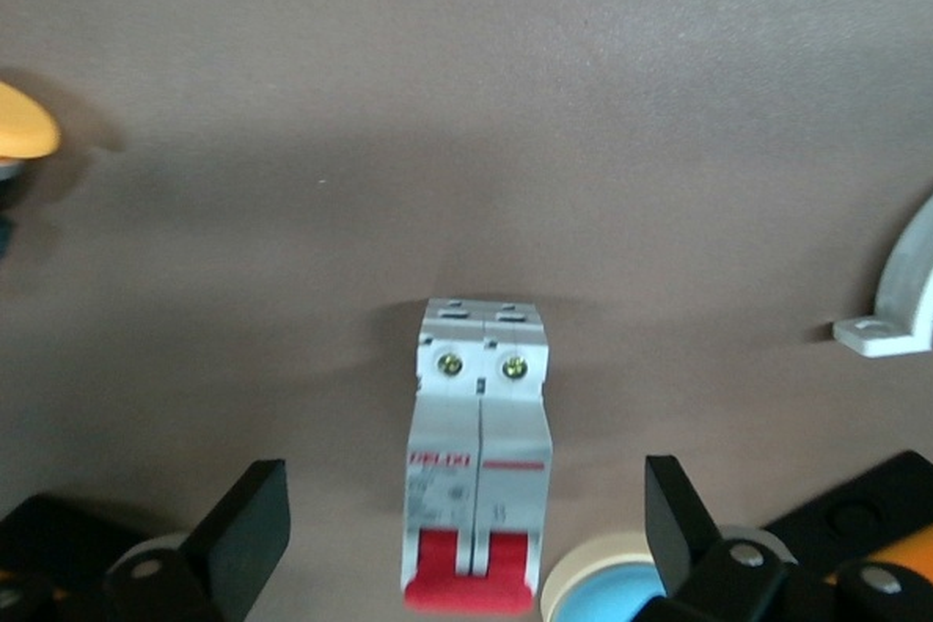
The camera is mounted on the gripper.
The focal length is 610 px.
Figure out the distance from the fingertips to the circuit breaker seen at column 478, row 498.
I estimate 0.6 in.

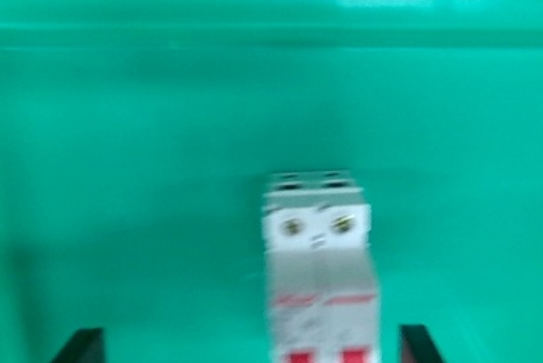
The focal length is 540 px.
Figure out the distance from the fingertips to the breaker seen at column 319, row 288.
I estimate 1.1 in.

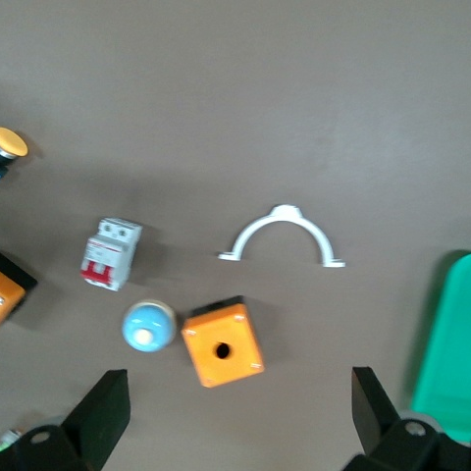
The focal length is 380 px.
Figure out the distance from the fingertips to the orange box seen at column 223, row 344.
I estimate 11.8 in.

